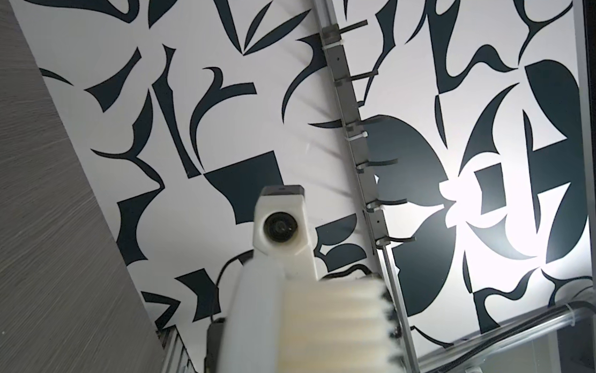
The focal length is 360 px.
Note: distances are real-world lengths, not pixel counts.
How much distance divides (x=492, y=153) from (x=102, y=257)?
73.9 cm

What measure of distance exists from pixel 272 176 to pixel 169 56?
0.262 m

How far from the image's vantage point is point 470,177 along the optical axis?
0.740 m

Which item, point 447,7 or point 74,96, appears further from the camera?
point 447,7

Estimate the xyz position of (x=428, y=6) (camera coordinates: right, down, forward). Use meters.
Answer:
(0.237, -0.305, 0.639)

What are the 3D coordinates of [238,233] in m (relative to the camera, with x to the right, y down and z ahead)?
(-0.113, 0.083, 0.694)

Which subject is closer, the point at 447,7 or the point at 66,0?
the point at 66,0

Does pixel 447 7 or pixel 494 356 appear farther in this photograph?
pixel 494 356

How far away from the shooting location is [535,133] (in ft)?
2.434

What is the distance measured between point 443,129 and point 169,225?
0.553m

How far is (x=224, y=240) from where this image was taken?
0.693m

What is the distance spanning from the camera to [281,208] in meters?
0.224

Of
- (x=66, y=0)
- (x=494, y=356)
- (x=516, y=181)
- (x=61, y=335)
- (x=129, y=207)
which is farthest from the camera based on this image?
(x=494, y=356)

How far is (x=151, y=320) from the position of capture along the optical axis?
0.707 metres

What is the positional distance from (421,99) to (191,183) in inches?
17.91

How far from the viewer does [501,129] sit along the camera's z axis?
72.6cm

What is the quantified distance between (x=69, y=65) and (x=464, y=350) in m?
0.950

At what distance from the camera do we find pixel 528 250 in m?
0.811

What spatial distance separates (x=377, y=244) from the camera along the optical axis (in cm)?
73.8

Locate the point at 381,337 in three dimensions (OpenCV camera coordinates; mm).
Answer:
(18, 31, 79)

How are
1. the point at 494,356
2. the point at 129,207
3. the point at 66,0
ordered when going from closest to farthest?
the point at 66,0 < the point at 129,207 < the point at 494,356

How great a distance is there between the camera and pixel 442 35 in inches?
25.85

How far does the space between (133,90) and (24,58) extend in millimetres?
149
